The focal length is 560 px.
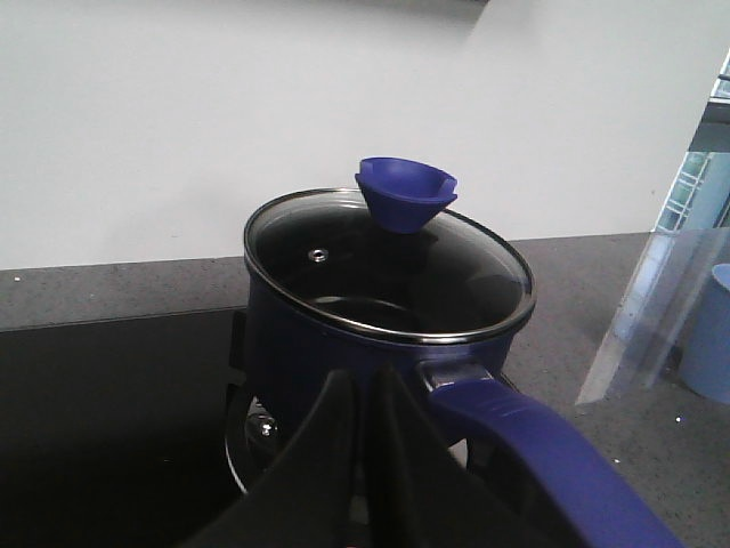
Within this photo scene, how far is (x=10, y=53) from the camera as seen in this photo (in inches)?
16.64

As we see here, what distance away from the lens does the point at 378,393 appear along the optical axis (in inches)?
3.95

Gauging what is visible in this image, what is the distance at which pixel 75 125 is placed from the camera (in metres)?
0.462

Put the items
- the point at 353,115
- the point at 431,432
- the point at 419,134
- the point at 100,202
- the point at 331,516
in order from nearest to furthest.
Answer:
the point at 331,516, the point at 431,432, the point at 100,202, the point at 353,115, the point at 419,134

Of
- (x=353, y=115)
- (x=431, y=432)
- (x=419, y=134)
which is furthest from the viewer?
(x=419, y=134)

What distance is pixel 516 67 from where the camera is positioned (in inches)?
23.91

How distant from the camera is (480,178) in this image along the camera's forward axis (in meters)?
0.659

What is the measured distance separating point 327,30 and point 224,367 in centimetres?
30.7

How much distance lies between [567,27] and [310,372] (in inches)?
19.98

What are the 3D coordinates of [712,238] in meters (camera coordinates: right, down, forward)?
(0.511, -0.020, 0.838)

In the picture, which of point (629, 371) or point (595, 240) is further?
point (595, 240)

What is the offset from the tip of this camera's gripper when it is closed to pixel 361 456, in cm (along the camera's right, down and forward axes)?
(-0.2, 6.4, 15.1)

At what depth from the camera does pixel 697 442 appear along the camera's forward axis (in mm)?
443

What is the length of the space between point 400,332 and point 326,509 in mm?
189

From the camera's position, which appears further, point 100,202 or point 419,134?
point 419,134

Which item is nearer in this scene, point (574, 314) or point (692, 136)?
point (574, 314)

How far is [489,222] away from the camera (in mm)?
700

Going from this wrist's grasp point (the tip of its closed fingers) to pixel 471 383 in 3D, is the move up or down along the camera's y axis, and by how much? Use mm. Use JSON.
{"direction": "down", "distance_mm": 26}

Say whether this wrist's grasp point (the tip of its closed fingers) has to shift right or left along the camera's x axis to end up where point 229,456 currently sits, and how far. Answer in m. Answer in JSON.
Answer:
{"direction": "left", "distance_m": 0.084}

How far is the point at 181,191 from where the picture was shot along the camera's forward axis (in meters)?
0.524

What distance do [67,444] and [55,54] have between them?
0.287 meters

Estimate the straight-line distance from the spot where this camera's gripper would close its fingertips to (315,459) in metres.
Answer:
0.038

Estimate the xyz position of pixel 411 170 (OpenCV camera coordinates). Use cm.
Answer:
(2.6, -4.7, 32.6)

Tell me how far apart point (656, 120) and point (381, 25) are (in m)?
0.414

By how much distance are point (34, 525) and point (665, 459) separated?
0.416 m

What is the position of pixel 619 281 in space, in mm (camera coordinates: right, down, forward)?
(300, 35, 669)

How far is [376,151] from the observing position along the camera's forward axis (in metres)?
0.586
